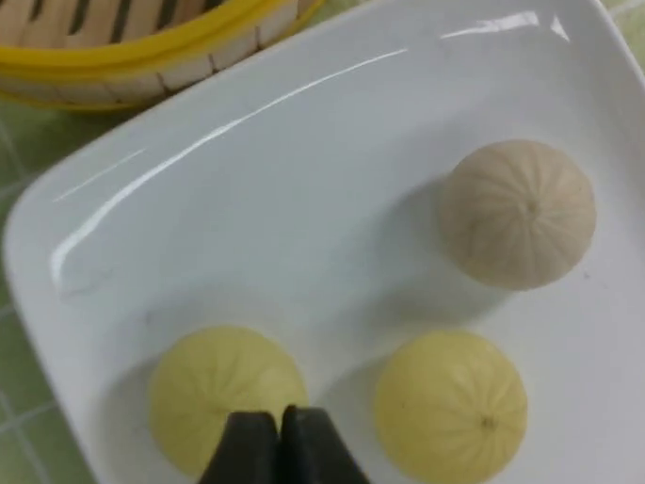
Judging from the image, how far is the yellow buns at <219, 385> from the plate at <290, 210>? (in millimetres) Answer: About 74 mm, straight-line.
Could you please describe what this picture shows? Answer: Two yellow buns and one beige bun sit on a white tray, with a yellow-rimmed steamer basket at the top left, a green tiled surface beneath, and dark gripper tips at the bottom edge.
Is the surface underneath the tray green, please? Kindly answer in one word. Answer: Yes
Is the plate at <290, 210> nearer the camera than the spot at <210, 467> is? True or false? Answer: False
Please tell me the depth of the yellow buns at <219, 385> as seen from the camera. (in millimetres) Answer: About 281 mm.
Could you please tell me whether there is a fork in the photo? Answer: No, there is no fork in view.
